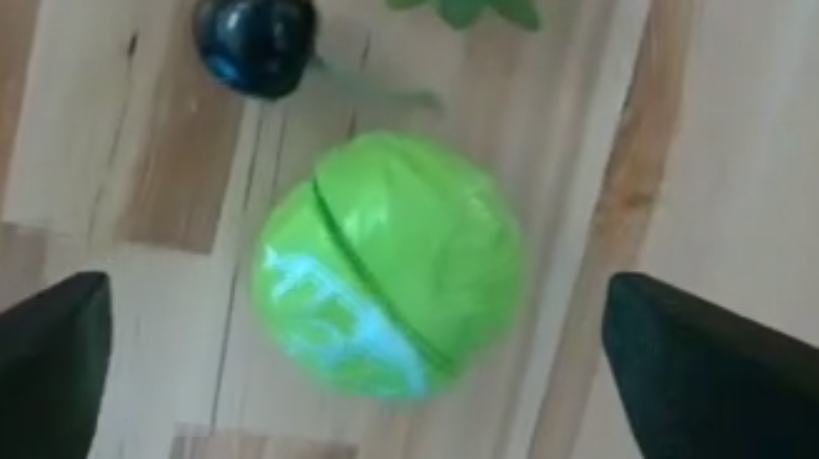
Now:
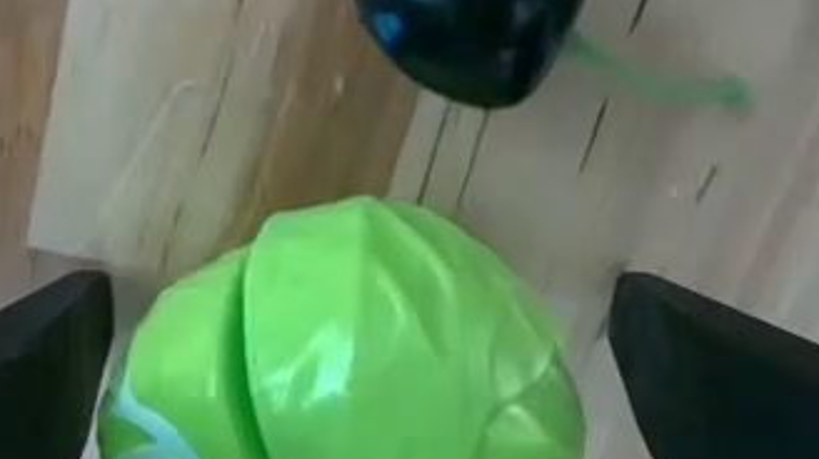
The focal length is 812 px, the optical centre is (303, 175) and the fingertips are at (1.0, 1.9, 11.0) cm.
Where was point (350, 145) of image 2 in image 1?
[204, 142]
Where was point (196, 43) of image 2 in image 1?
[105, 87]
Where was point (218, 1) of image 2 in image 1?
[118, 61]
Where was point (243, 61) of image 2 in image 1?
[135, 95]
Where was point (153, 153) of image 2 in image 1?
[81, 155]
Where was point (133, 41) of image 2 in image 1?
[67, 88]
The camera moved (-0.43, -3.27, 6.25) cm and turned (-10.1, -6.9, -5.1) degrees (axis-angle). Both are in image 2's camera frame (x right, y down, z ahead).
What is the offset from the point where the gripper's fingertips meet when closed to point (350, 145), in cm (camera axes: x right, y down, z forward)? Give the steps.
In image 1: (204, 142)
Lens distortion: small
Corrected for the turn = (204, 142) rotated by (10.1, 6.9, 5.1) degrees = (311, -8)
Parallax in y = -8 - 145 = -153 px
Pixels from centre = -8 - 175 = -183 px
Depth = (focal length · move down - pixels from centre · move ahead) / parallax = (812 · (-3.27) - (-183) · 6.25) / (-153) = (-2655.24 - (-1143.75)) / (-153) = -1511.49 / (-153) = 9.9 cm
Right of the camera = (x - centre x) · depth / focal length = (350 - 303) · 9.9 / 812 = 0.6 cm
Down from the camera = (y - centre y) · depth / focal length = (145 - 175) · 9.9 / 812 = -0.4 cm
From the fingertips = (right, down, depth) - fingertips = (0.6, -0.4, 9.9) - (1.0, 1.9, 11.0) = (-0.4, -2.3, -1.1) cm
Would the fingertips close on that exact spot? no
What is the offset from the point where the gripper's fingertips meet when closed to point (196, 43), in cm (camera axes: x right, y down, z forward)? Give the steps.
In image 1: (105, 87)
Lens distortion: small
Corrected for the turn = (105, 87) rotated by (10.1, 6.9, 5.1) degrees = (216, -72)
Parallax in y = -72 - 43 = -115 px
Pixels from centre = -72 - 175 = -247 px
Depth = (focal length · move down - pixels from centre · move ahead) / parallax = (812 · (-3.27) - (-247) · 6.25) / (-115) = (-2655.24 - (-1543.75)) / (-115) = -1111.49 / (-115) = 9.7 cm
Right of the camera = (x - centre x) · depth / focal length = (196 - 303) · 9.7 / 812 = -1.3 cm
Down from the camera = (y - centre y) · depth / focal length = (43 - 175) · 9.7 / 812 = -1.6 cm
From the fingertips = (right, down, depth) - fingertips = (-1.3, -1.6, 9.7) - (1.0, 1.9, 11.0) = (-2.3, -3.5, -1.3) cm
Would the fingertips close on that exact spot? no
